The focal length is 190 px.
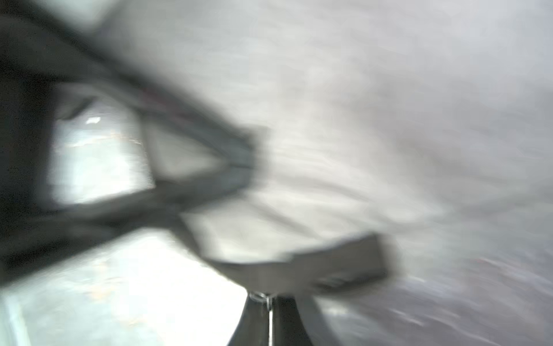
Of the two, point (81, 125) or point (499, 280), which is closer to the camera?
point (499, 280)

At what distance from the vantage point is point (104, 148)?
0.598 ft

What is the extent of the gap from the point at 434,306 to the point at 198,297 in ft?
0.38

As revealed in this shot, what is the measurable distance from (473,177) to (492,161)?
0.01 metres

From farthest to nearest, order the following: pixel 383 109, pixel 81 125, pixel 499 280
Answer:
pixel 81 125 > pixel 383 109 > pixel 499 280

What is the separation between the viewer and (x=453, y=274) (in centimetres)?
8.0

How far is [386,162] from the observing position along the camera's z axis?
0.325ft

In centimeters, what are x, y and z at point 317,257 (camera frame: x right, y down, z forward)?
(2.3, 4.1, 9.7)

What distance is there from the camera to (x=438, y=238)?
0.279ft

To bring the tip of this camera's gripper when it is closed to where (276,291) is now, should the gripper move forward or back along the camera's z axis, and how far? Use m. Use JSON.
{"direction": "back", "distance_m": 0.019}

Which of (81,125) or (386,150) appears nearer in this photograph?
(386,150)

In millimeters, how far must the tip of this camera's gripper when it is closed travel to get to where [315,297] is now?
22

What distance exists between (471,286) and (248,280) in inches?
3.86

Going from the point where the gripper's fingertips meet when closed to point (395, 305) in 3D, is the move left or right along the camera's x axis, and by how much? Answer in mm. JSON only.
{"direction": "right", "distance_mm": 52}

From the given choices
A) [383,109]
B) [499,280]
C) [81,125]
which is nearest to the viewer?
[499,280]

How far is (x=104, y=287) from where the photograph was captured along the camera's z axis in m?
0.14

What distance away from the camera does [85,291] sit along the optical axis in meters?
0.14

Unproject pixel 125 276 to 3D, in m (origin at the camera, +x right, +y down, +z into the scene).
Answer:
(-0.102, 0.069, 0.134)

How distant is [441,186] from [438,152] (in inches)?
0.63

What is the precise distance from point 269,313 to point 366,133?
0.300ft

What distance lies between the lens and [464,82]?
10.0 cm

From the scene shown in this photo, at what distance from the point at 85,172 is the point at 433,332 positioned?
26.9cm

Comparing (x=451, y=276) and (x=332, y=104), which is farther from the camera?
(x=332, y=104)

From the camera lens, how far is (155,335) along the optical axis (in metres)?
0.12

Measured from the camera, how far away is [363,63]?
0.12 meters

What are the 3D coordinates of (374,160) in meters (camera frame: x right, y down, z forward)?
(0.053, -0.005, 0.100)

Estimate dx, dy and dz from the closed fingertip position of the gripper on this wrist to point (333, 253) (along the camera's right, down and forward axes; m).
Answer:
(0.029, -0.012, 0.000)
